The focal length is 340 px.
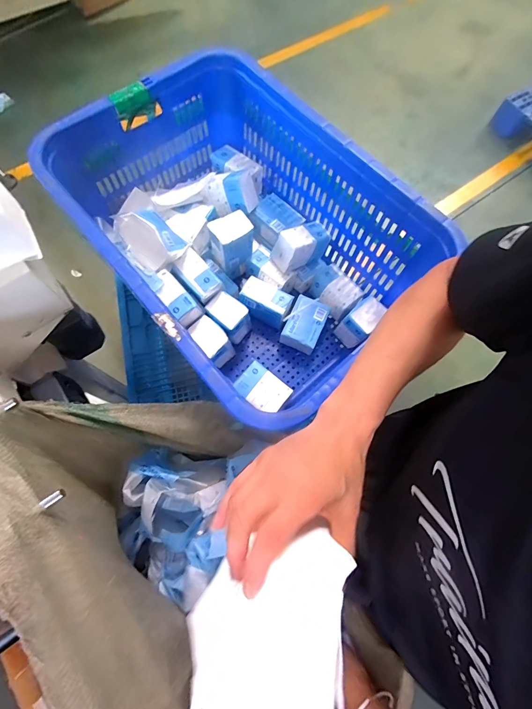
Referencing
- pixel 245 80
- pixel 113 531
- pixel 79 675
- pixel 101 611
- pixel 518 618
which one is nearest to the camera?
pixel 518 618

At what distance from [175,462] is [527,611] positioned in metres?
0.593

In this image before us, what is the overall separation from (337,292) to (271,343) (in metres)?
0.210

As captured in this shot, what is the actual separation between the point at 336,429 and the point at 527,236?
0.633 ft

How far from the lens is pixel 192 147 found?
84.7 centimetres

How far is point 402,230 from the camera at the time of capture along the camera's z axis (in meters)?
0.665

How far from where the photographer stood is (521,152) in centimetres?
188.3

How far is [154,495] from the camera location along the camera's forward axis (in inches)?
21.94

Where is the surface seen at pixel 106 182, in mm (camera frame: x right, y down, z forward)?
(-358, -386, 769)

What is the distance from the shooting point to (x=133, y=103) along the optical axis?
0.685 m

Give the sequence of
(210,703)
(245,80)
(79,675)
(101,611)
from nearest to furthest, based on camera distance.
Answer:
1. (210,703)
2. (79,675)
3. (101,611)
4. (245,80)

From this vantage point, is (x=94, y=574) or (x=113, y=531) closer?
(x=94, y=574)

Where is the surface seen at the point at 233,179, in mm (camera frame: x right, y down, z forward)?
(-74, -398, 781)

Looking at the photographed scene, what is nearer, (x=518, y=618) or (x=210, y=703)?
(x=518, y=618)

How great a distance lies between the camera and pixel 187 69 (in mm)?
696

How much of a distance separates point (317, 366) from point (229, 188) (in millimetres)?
474

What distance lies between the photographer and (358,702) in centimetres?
39.0

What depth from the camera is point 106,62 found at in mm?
1998

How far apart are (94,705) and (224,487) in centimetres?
29.2

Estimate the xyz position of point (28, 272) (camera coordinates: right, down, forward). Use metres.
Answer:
(-0.314, -0.108, 0.452)

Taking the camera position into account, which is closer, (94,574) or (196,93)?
(94,574)

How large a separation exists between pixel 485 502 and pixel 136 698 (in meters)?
0.409

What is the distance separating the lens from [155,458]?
60.4 cm
